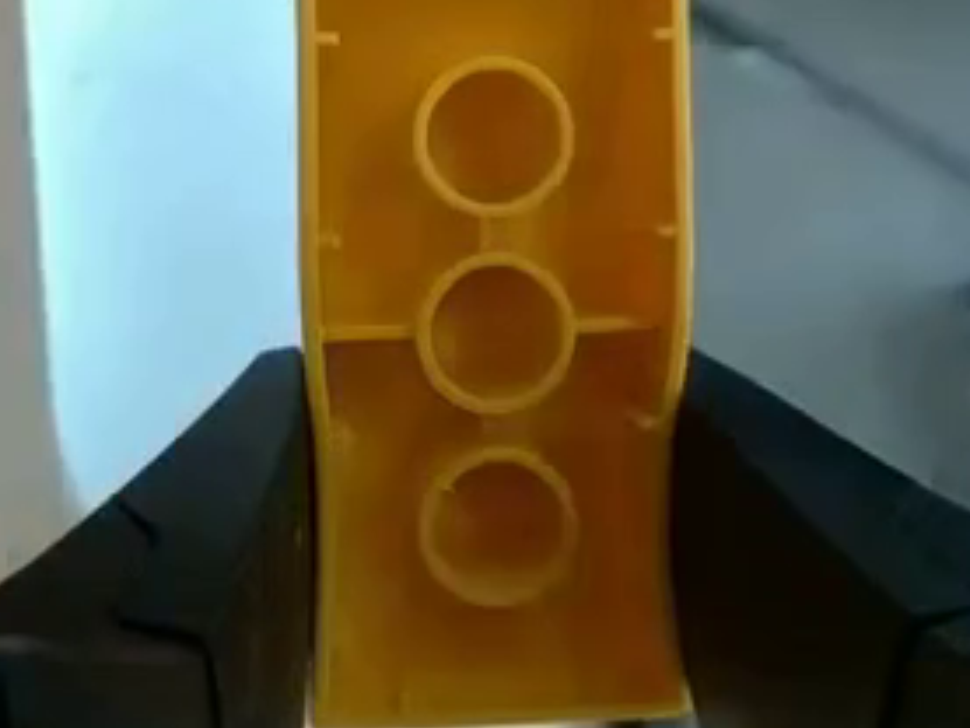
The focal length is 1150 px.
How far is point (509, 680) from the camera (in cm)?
9.2
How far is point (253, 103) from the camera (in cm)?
34.3
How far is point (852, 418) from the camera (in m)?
2.32
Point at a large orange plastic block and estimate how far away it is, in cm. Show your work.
Pixel: (495, 246)
Edges: (307, 336), (688, 331)
Span in the image = sqrt((688 - 307)^2 + (336 - 331)^2) = 381 px
Real span ≈ 3.0 cm
Distance from the camera = focal length * real span / span in the image = 1150 * 3.0 / 381 = 9.1 cm
